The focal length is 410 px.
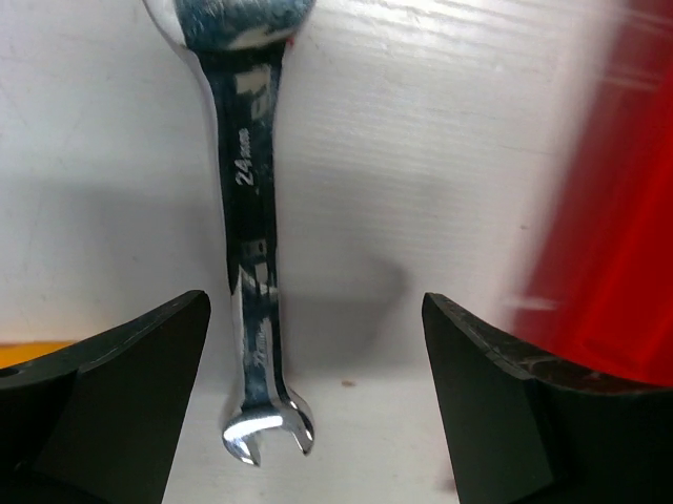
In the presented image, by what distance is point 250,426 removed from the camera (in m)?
0.18

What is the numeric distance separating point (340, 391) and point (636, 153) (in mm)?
148

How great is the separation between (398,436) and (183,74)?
0.610ft

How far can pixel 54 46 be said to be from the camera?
113 millimetres

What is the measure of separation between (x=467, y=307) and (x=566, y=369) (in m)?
0.09

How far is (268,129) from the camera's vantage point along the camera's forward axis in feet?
0.41

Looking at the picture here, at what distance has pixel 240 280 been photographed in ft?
0.49

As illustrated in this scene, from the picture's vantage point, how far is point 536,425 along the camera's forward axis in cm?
6.8

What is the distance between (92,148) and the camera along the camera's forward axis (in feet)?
0.42

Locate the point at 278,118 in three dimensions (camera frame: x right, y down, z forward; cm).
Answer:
(-1.6, -4.3, 12.8)

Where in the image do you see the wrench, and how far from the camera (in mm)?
(256, 263), 146 mm

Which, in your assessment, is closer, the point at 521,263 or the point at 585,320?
the point at 585,320

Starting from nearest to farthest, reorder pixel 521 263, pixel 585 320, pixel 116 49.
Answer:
pixel 116 49 < pixel 585 320 < pixel 521 263

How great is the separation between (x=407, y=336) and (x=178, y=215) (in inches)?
4.10

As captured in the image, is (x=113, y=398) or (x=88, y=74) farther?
(x=88, y=74)

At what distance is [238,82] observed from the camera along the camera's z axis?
11.7cm

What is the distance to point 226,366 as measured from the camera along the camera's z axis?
0.17 metres

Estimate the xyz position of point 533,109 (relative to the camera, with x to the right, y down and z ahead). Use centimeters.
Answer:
(6.7, -4.8, 13.5)
